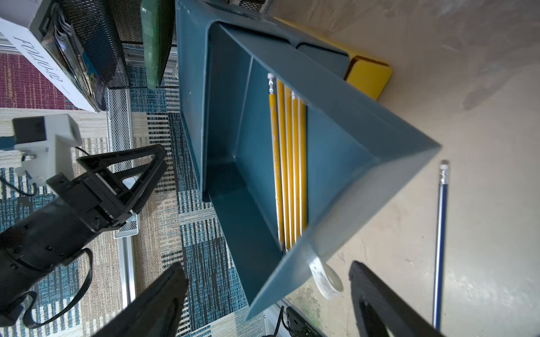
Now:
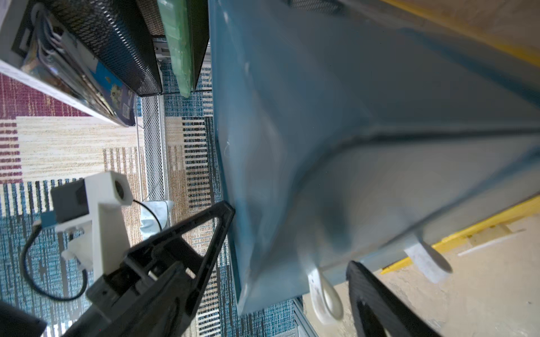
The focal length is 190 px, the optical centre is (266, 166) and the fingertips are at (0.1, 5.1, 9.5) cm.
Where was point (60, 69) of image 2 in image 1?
[67, 46]
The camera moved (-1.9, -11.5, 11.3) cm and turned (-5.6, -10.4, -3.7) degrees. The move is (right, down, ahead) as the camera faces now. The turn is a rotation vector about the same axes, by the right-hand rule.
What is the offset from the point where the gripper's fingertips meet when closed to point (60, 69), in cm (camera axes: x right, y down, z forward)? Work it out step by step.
Same point in image 1: (67, 46)
Lens distortion: small
Corrected for the turn = (67, 46) rotated by (5.6, 10.4, 3.7) degrees = (126, 29)
Disparity in x = 126 - 60 = 66 px
Pixels from centre = 126 - 266 = -140 px
Depth = (focal length * move right - pixels from centre * move ahead) / disparity = (190 * (-1.9) - (-140) * 11.3) / 66 = (-361 - (-1582)) / 66 = 1221 / 66 = 18.5 cm
Right of the camera ~ -20.2 cm
Down from the camera ~ -8.9 cm
Offset = (right, down, depth) - fingertips = (-20.2, -8.9, 18.5) - (0.1, 5.1, 9.5) = (-20.3, -14.0, 9.0) cm
Between the fingers? no
